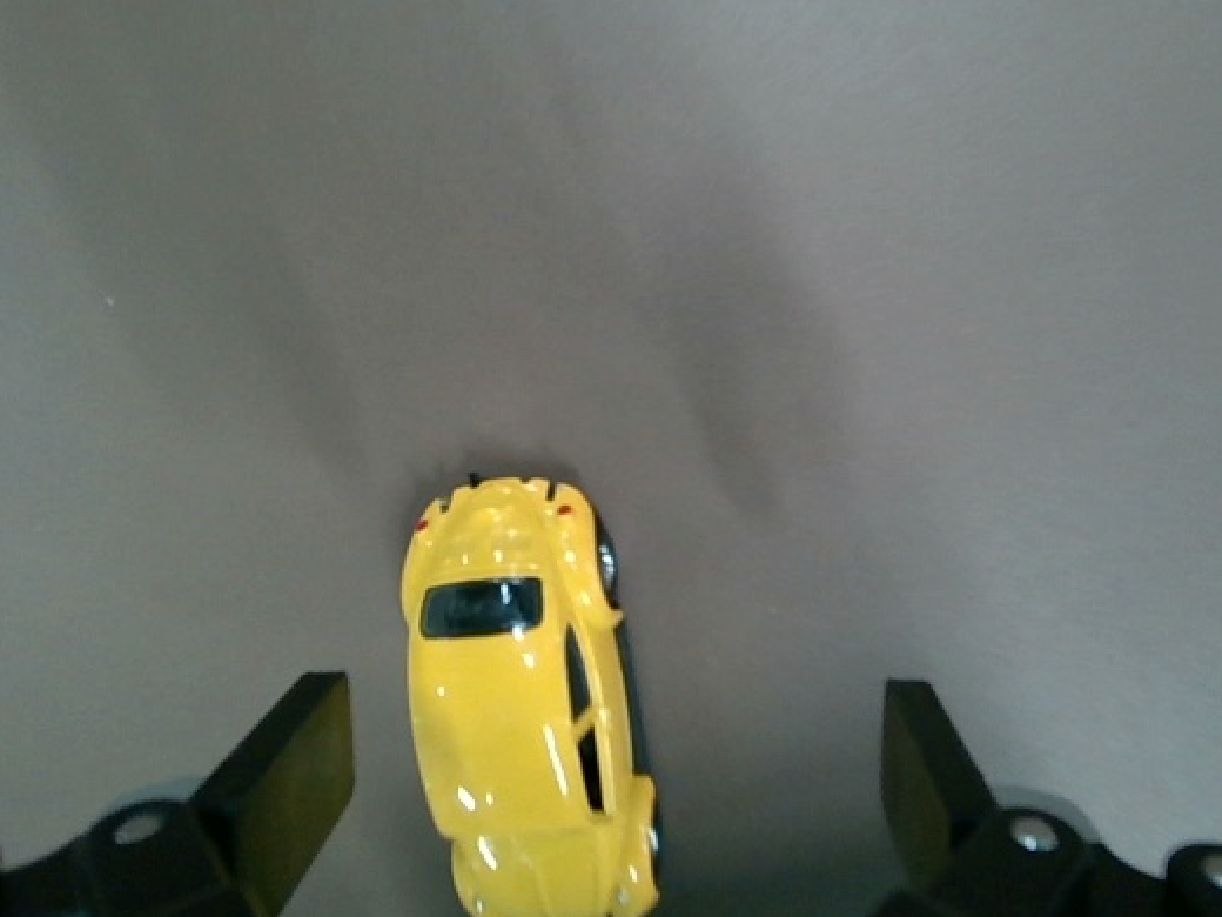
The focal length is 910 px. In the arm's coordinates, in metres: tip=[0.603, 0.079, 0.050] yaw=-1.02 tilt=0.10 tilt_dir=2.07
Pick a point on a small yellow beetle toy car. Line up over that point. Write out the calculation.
Small yellow beetle toy car: at (522, 706)
Going straight down, the gripper lands at: (660, 594)
Offset right in the picture ≈ -0.024 m
Offset up in the picture ≈ -0.010 m
Picture right, in the arm's axes = (cos(yaw), sin(yaw)) = (cos(-1.02), sin(-1.02)) = (0.523, -0.852)
Picture up, in the arm's axes = (-sin(yaw), cos(yaw)) = (0.852, 0.523)
Move = offset right × picture right + offset up × picture up = -0.024 × (0.523, -0.852) + (-0.010) × (0.852, 0.523) = (-0.021, 0.015) m
Goal = tip + move = (0.603, 0.079) + (-0.021, 0.015) = (0.582, 0.094) m
Distance to move = √((-0.021)² + 0.015²) = 0.026 m
Lined up to begin with (within 0.02 m)? 0.026 ≥ 0.02, so no
